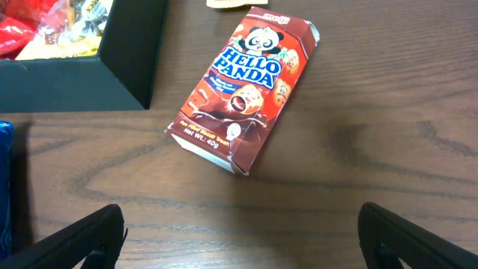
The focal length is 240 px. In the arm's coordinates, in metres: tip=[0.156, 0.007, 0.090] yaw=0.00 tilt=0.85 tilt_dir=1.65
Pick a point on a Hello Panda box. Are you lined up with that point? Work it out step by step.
Hello Panda box: at (246, 83)
Where the gripper would land, going straight down: (248, 231)
Offset right in the image ≈ 0.002 m
Offset up in the image ≈ 0.106 m
Image right, in the arm's axes = (cos(yaw), sin(yaw)) = (cos(0.00), sin(0.00)) = (1.000, 0.000)
Image up, in the arm's axes = (-sin(yaw), cos(yaw)) = (0.000, 1.000)
Move = offset right * image right + offset up * image up = 0.002 * (1.000, 0.000) + 0.106 * (0.000, 1.000) = (0.002, 0.106) m
Target = tip + move = (0.156, 0.007) + (0.002, 0.106) = (0.158, 0.113) m
Distance to move = sqrt(0.002^2 + 0.106^2) = 0.106 m
Lined up (within 0.02 m)? 0.106 >= 0.02, so no
